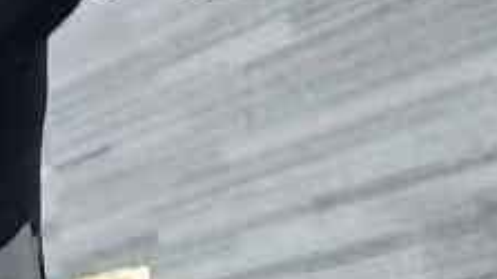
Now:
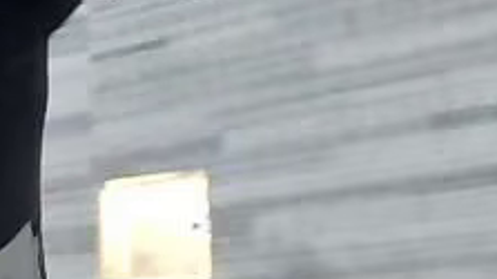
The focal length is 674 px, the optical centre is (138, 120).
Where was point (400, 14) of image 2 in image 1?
[282, 110]
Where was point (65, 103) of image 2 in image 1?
hidden
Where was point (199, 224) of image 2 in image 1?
out of view
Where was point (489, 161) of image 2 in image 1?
[360, 238]
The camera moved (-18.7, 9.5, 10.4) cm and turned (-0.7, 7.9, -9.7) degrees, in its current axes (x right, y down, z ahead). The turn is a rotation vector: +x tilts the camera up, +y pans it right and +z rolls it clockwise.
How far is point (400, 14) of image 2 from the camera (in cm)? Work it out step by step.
In image 1: (282, 110)
Lens distortion: small
Corrected for the turn = (282, 110) rotated by (0.7, -7.9, 9.7) degrees = (188, 118)
Parallax in x = 188 − 400 = -212 px
Pixels from centre = 188 − 138 = 50 px
Depth = (focal length × move right − pixels from centre × move ahead) / parallax = (674 × (-18.7) − 50 × 10.4) / (-212) = (-12603.8 − 520) / (-212) = -13123.8 / (-212) = 61.9 cm
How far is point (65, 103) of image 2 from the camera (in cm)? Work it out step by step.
In image 1: hidden, so can't triangulate
Estimated depth ≈ 72.3 cm
